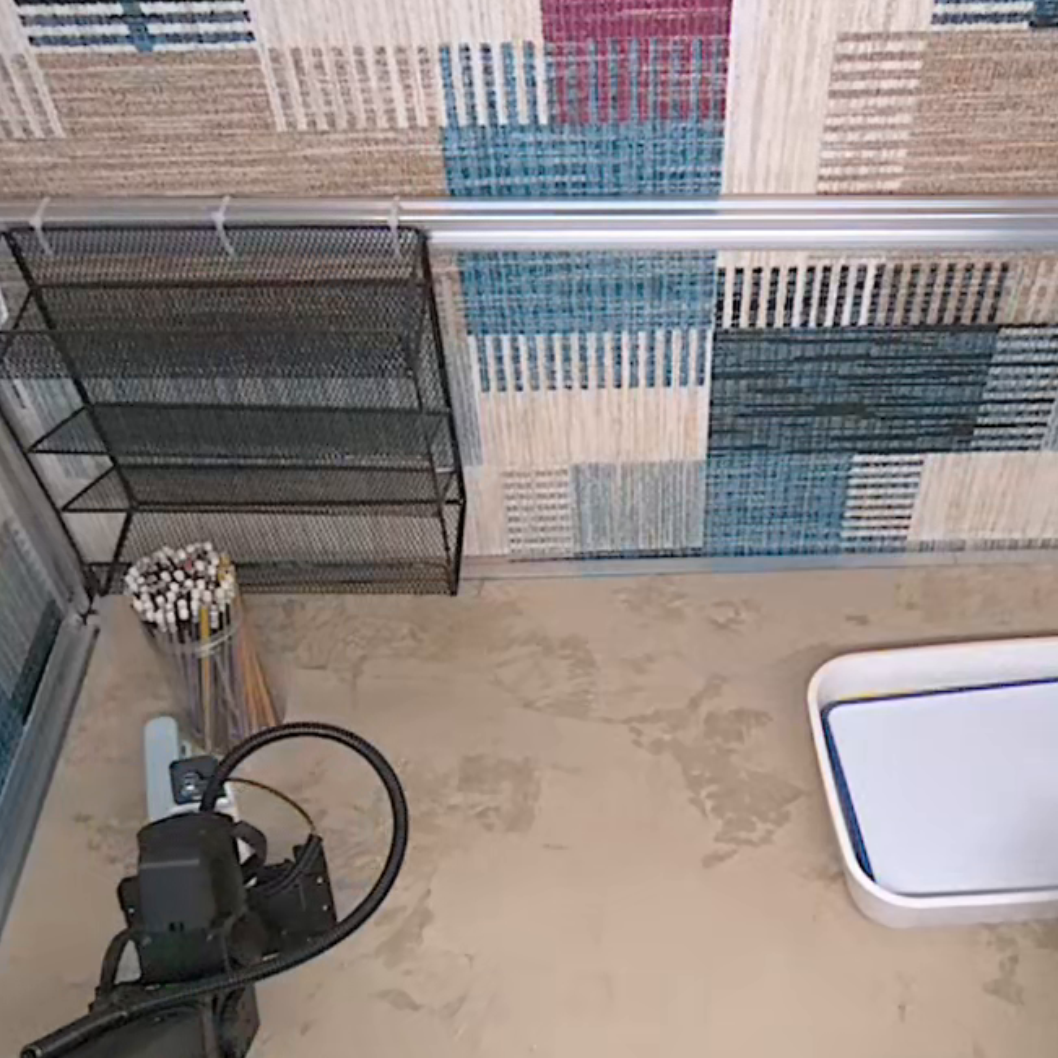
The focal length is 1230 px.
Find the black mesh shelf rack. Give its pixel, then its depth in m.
(277, 400), 1.115 m
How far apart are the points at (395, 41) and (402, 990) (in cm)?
69.2
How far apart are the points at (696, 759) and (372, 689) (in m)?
0.306
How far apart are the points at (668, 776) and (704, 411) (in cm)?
34.1
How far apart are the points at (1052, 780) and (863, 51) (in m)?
0.582
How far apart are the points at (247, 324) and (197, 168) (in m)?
0.144
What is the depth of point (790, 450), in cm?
118.1
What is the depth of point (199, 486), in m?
1.184
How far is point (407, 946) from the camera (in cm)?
97.8
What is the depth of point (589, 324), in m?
1.070
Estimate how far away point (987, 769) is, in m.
1.039
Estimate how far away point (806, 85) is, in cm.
90.3
